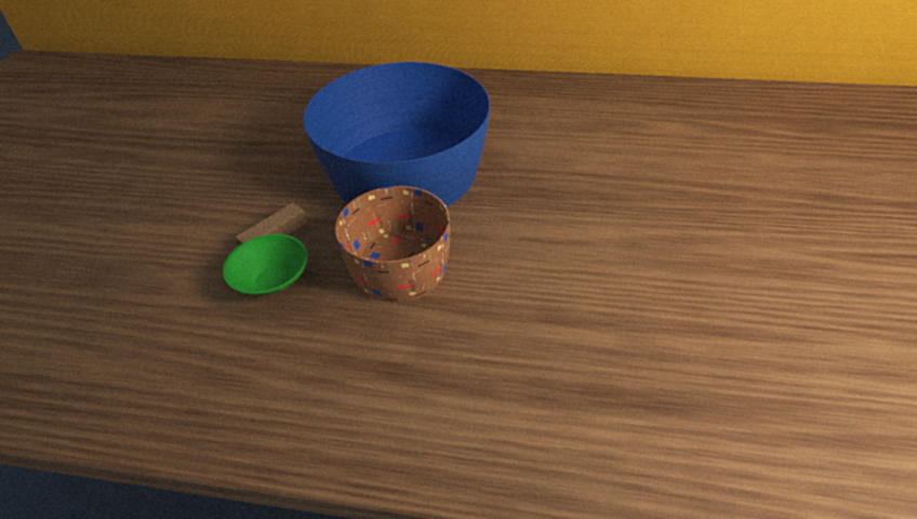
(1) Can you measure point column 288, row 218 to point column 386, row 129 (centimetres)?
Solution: 23.7 centimeters
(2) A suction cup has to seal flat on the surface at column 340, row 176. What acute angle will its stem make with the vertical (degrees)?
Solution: 79 deg
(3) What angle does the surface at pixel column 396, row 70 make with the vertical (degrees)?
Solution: 6 deg
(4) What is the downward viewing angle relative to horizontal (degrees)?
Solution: 45 deg
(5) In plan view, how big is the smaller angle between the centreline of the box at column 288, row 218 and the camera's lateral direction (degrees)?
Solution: 46 deg
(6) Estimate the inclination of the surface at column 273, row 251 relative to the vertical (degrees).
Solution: 44 deg
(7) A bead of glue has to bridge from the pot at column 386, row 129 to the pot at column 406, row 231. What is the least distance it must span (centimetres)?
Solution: 0.9 centimeters
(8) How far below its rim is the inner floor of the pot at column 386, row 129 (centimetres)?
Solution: 10.0 centimeters
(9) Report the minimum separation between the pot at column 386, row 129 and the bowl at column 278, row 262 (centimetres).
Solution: 9.3 centimeters
